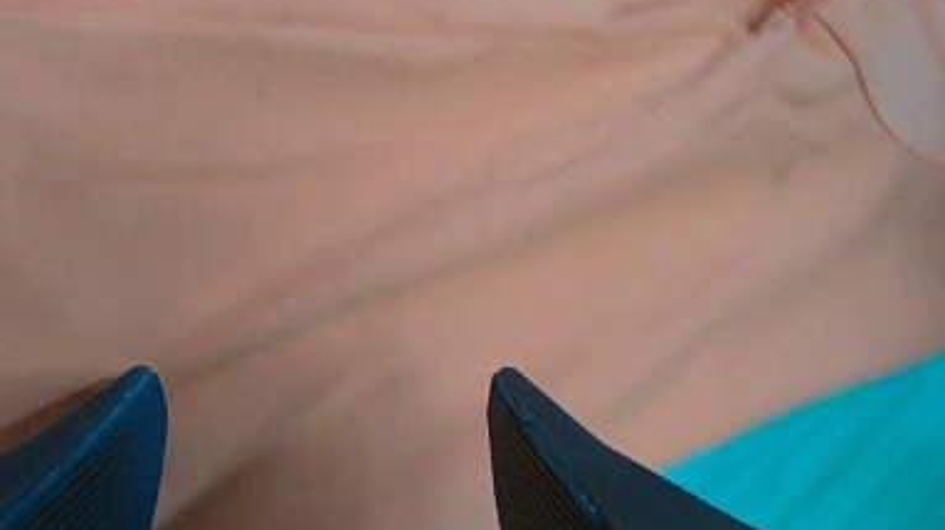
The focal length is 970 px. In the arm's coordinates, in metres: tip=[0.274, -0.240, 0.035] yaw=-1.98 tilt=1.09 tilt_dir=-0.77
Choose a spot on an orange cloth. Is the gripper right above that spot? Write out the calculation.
Orange cloth: pixel (331, 43)
Where the gripper would land: (255, 390)
Gap right in the image: about 0.013 m
Gap up in the image: about 0.063 m
Image right, in the arm's axes = (cos(yaw), sin(yaw)) = (cos(-1.98), sin(-1.98)) = (-0.398, -0.917)
Image up, in the arm's axes = (-sin(yaw), cos(yaw)) = (0.917, -0.398)
Move = gap right * image right + gap up * image up = 0.013 * (-0.398, -0.917) + 0.063 * (0.917, -0.398) = (0.053, -0.037) m
Target = tip + move = (0.274, -0.240) + (0.053, -0.037) = (0.327, -0.277) m
Length of the move = sqrt(0.053^2 + (-0.037)^2) = 0.065 m
Lined up (within 0.02 m)? 0.065 >= 0.02, so no
